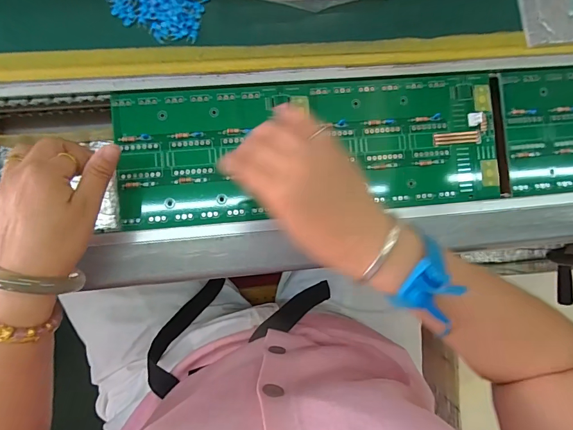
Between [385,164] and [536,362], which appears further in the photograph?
[385,164]

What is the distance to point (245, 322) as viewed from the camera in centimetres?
41.3

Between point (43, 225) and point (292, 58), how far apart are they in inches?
9.50

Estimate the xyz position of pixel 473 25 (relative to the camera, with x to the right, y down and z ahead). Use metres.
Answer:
(0.186, -0.189, 0.368)

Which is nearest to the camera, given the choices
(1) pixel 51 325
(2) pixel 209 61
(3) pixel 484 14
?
(1) pixel 51 325

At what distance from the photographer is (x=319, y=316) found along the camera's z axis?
45.2 centimetres

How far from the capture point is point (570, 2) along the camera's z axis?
1.156ft

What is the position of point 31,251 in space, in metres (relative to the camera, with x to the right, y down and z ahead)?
(-0.173, 0.025, 0.252)

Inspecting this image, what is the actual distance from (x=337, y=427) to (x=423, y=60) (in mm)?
315

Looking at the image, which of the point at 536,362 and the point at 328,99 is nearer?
the point at 536,362

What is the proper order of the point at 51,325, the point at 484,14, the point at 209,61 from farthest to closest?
the point at 484,14 → the point at 209,61 → the point at 51,325

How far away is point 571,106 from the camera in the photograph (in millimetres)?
365

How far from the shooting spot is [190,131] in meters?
0.339

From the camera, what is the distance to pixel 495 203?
1.176 ft

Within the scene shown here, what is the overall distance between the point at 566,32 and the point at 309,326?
15.08 inches

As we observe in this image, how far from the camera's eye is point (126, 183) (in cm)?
33.1

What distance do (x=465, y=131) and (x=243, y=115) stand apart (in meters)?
0.215

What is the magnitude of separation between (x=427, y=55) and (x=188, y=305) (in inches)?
15.47

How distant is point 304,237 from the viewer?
25.2cm

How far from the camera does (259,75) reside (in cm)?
33.8

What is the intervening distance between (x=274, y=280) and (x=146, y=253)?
1.017ft

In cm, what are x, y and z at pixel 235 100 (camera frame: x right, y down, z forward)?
(-4.7, -10.6, 34.3)

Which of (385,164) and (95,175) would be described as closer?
(95,175)
